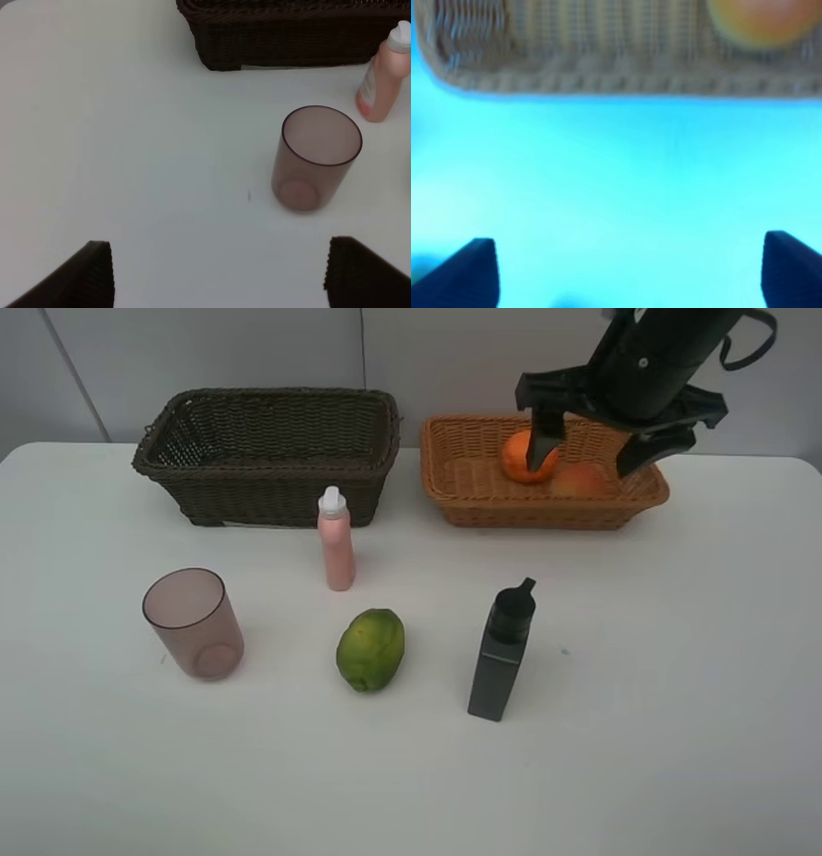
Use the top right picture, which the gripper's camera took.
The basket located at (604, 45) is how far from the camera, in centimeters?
27.1 cm
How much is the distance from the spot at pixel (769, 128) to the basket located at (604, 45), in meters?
0.129 m
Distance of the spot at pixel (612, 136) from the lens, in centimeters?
28.2 cm
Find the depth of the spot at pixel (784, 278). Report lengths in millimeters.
111 mm
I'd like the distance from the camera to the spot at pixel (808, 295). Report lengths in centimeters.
9.9 cm
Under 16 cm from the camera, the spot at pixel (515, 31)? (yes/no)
no
